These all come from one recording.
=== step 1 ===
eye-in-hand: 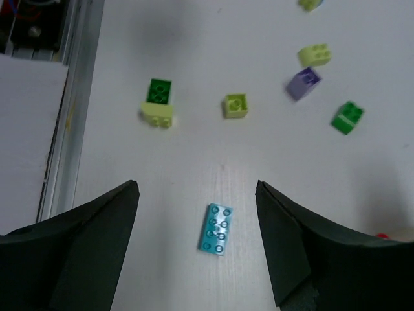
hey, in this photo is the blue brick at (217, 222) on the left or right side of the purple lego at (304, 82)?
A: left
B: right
A

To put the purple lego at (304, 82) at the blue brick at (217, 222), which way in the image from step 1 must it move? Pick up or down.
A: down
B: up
A

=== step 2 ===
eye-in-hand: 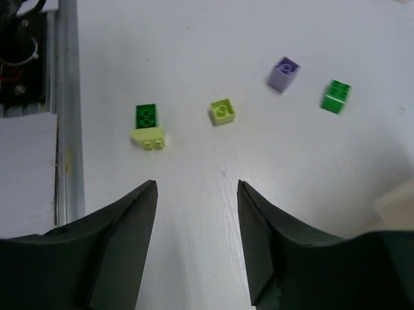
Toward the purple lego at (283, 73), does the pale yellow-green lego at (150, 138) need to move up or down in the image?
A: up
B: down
A

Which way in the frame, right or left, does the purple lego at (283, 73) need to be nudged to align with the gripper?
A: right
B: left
B

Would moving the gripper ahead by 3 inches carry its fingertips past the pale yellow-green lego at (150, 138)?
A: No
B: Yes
A

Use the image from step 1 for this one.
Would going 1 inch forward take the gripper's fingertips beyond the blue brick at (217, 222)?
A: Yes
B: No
B

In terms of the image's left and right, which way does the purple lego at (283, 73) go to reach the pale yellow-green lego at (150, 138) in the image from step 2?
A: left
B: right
A

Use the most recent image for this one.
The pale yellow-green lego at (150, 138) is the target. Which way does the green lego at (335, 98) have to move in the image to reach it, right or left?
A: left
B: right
A

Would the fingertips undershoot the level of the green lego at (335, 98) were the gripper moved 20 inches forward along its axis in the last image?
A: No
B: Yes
A

